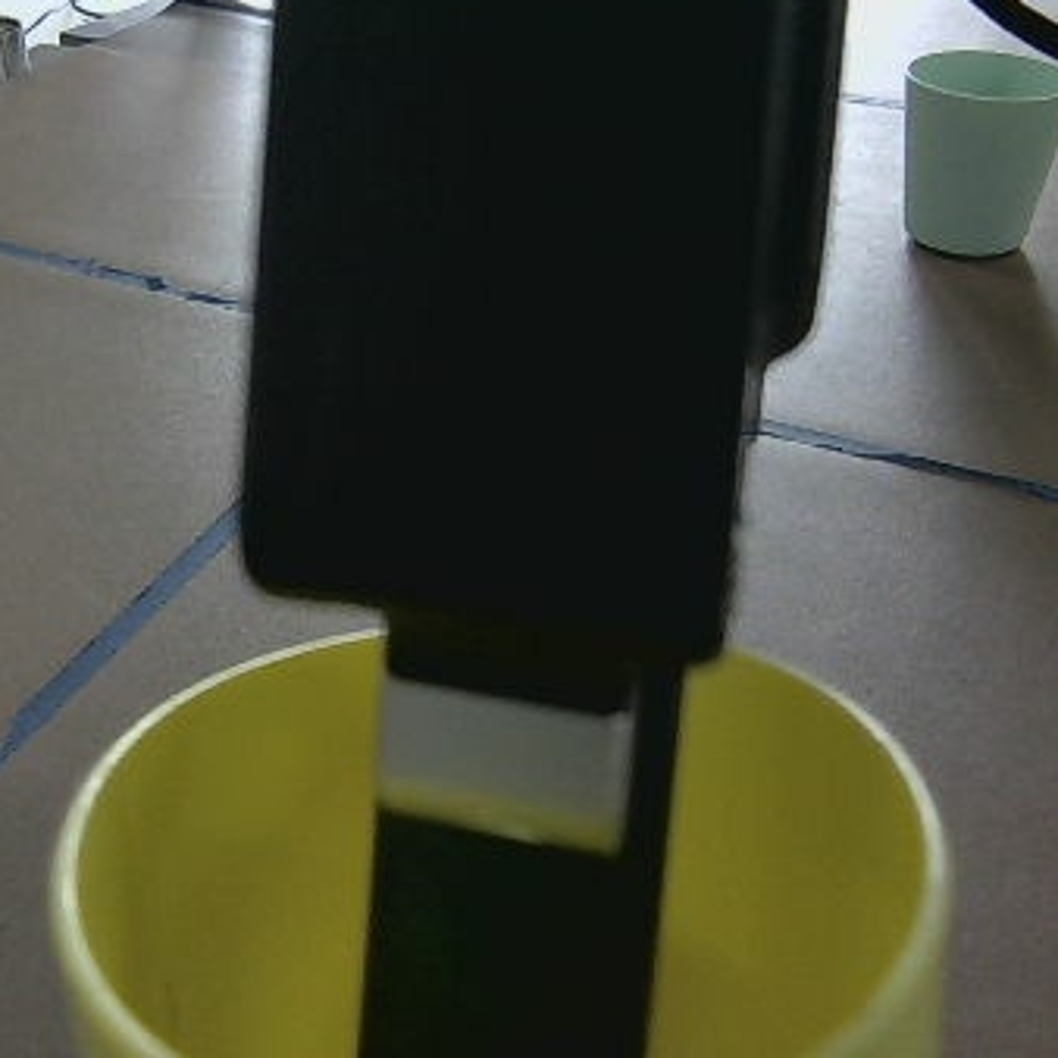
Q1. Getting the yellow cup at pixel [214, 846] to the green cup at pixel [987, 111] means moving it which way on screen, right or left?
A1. Right.

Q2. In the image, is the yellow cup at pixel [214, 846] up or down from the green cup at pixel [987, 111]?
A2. Down.

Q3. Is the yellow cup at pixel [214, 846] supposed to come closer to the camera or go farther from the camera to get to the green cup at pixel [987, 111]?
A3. Farther.

